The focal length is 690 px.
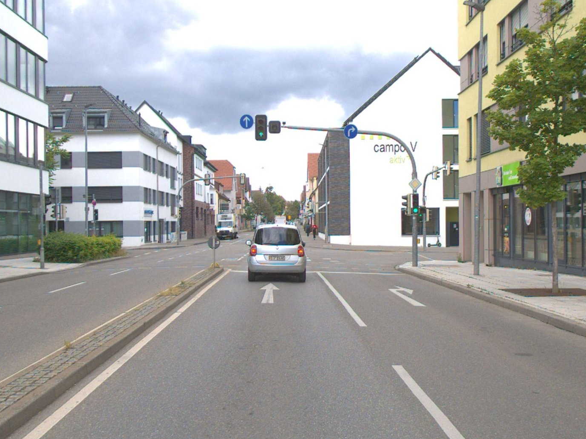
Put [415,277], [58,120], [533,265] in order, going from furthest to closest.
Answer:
[58,120]
[533,265]
[415,277]

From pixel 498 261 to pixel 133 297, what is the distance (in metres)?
18.3

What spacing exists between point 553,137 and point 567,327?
5820 mm

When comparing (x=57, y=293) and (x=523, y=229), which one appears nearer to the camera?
(x=57, y=293)

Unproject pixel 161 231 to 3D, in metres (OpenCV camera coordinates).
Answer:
(-12.84, 1.12, 67.20)

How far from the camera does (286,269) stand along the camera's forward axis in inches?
732

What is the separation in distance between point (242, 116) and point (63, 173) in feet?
109

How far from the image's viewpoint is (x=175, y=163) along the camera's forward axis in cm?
7463

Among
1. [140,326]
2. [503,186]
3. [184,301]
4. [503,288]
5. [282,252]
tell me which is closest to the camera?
[140,326]

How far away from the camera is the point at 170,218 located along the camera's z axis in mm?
70998

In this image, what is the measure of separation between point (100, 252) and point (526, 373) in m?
32.6

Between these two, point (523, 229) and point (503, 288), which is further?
point (523, 229)

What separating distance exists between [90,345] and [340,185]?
51360mm

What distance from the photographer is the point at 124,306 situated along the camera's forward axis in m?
13.0

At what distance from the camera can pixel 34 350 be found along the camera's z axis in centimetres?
855

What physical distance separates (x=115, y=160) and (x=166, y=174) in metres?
13.1

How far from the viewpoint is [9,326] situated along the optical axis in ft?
35.2

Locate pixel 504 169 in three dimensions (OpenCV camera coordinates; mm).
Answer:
(8273, -1867, 26826)

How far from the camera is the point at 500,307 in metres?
13.5

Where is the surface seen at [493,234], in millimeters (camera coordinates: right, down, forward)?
(8543, 621, 29178)

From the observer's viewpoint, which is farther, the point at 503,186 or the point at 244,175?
the point at 244,175

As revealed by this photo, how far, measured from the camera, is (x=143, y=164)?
2314 inches

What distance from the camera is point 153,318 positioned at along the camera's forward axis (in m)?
10.5
